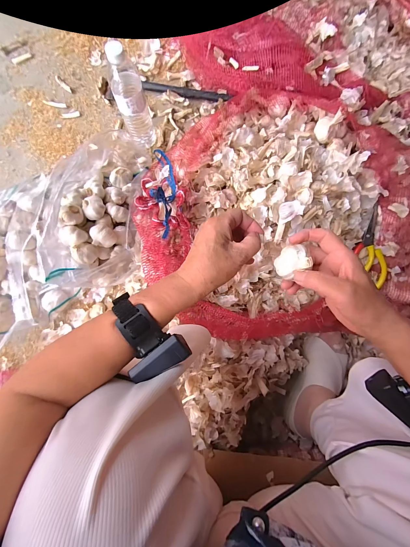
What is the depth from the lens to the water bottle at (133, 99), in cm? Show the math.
Edge pixels: (110, 39), (147, 147)
Real size across the view ≈ 24.7 cm
Apparent size = sqrt((147 - 110)^2 + (147 - 39)^2) = 114 px
Focal length ≈ 240 px
Distance = focal length * real size / apparent size = 240 * 24.7 / 114 = 52.0 cm
